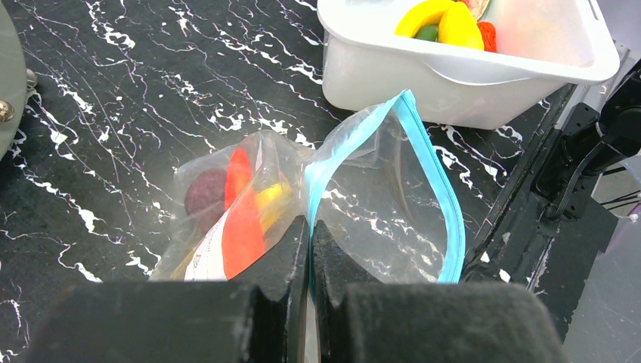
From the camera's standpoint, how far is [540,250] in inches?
15.66

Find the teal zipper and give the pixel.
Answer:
(321,170)

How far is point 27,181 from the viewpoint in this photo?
0.342 m

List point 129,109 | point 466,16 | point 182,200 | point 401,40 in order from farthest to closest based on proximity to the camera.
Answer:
point 466,16 > point 129,109 > point 182,200 > point 401,40

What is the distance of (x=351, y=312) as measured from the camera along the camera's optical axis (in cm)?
3.3

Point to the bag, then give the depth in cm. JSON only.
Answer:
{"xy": [378, 197], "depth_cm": 39.4}

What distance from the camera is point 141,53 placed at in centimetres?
42.8

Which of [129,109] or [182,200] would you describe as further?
[129,109]

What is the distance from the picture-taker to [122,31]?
438mm

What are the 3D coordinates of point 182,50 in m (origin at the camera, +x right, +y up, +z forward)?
(-0.179, 0.182, 0.440)

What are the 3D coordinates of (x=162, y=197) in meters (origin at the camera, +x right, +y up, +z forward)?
(-0.166, -0.014, 0.356)

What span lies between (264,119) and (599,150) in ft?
1.389

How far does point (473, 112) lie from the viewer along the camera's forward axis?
0.400 meters

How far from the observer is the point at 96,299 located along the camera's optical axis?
0.033 metres

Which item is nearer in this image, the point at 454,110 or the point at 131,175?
the point at 131,175

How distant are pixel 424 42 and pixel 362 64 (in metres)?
0.064

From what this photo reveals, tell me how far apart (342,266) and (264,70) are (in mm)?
406

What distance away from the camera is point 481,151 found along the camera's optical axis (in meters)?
0.445

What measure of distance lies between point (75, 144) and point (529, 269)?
54.8cm
